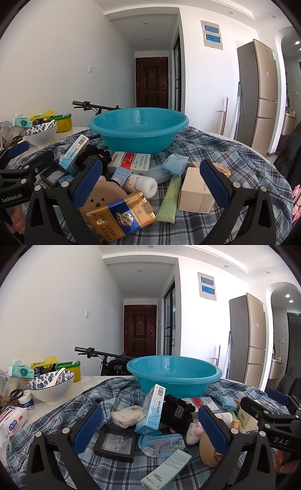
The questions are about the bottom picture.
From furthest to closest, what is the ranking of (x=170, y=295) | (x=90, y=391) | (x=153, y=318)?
(x=153, y=318), (x=170, y=295), (x=90, y=391)

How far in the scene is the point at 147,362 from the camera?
1.684 ft

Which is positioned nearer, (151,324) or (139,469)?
(139,469)

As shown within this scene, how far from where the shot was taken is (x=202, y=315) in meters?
1.467

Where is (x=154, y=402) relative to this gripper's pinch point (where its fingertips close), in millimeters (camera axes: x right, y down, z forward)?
(8, 16, 62)

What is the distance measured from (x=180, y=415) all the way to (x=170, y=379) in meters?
0.097

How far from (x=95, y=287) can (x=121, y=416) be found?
177.9 centimetres

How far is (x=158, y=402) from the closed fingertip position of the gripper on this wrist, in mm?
69

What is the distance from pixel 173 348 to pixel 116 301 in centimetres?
197.2

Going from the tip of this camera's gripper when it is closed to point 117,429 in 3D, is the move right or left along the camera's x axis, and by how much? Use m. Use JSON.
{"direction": "left", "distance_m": 0.063}

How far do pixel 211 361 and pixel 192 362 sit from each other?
4.667 feet

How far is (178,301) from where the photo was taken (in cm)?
151.1

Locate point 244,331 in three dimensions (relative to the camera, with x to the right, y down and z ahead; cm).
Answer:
(139.2, -60.7, 120.7)

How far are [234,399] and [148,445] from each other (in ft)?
0.922

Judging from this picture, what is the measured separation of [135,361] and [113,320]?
2517 mm

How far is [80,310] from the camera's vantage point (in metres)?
0.978

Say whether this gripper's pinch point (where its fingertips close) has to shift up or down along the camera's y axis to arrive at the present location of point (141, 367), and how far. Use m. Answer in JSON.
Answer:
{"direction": "up", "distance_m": 0.052}

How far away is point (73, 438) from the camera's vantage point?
5.4 cm

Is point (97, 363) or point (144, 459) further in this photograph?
point (97, 363)

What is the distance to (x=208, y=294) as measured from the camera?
4.440ft

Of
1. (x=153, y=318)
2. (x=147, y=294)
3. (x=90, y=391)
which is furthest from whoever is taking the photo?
(x=153, y=318)

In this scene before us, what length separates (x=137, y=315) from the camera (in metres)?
3.870

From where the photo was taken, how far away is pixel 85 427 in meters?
0.069

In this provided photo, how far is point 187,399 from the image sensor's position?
0.863 ft

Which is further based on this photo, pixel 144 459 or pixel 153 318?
pixel 153 318

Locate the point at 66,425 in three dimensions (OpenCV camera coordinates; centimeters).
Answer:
(-19.0, 12.1, 19.2)

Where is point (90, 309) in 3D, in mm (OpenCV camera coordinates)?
(-797, -842, 1233)
